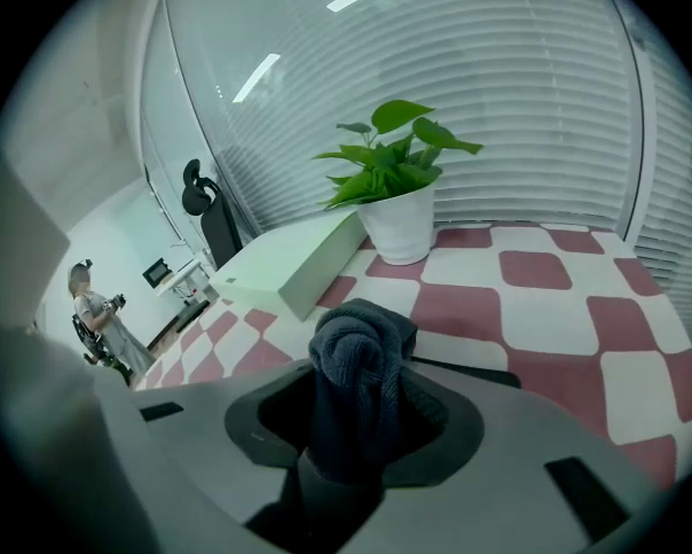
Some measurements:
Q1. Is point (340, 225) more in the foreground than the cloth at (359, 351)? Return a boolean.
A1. false

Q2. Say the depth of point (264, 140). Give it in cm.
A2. ~38.3 cm

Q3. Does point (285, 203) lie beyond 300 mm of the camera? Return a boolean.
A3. true

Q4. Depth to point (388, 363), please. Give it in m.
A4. ~0.088 m

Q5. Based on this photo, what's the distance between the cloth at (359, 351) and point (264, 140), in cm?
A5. ~56.7 cm

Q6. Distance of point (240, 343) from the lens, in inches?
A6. ~8.9 in

